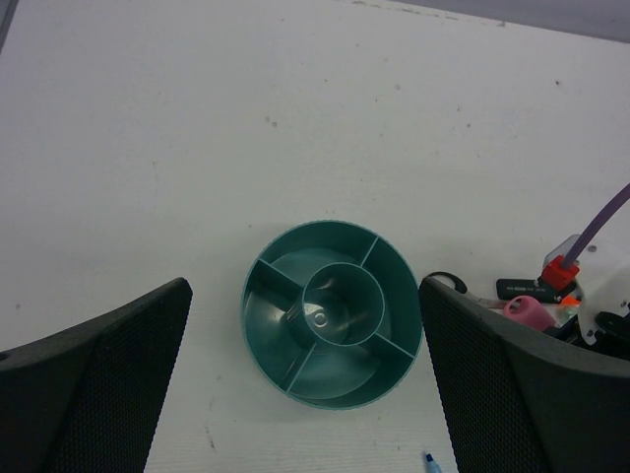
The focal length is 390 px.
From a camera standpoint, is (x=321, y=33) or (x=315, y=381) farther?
(x=321, y=33)

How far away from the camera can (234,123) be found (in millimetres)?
447

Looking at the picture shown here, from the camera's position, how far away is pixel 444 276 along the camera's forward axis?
1.410 ft

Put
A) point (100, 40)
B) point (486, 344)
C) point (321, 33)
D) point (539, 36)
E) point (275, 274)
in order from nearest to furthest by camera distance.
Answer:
point (486, 344) < point (275, 274) < point (100, 40) < point (321, 33) < point (539, 36)

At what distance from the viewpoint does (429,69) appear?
0.54m

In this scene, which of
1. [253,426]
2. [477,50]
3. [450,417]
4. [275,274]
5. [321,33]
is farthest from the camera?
[477,50]

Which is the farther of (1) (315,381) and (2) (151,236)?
(2) (151,236)

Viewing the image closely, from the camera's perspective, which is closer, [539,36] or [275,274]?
[275,274]

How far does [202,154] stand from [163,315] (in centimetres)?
33.3

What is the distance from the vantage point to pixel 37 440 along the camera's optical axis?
0.07 meters

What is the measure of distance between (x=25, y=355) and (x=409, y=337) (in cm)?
29.0

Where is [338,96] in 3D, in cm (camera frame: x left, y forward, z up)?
(-2.2, 48.9, 18.3)

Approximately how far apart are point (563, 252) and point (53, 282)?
451 millimetres

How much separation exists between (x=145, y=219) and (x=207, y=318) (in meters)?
0.12

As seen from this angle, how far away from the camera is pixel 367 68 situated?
0.51 m

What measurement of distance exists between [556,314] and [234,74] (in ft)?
1.57

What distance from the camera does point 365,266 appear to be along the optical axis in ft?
1.20

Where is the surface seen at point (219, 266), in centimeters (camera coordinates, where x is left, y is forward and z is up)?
(10.4, 39.0, -2.8)

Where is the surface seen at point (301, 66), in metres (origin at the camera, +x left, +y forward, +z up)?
(0.025, 0.493, 0.223)

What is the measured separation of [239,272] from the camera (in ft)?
1.28

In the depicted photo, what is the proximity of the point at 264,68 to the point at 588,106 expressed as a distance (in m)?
0.48

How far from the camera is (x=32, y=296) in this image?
0.35 metres

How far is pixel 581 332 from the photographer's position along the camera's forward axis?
30.6 centimetres
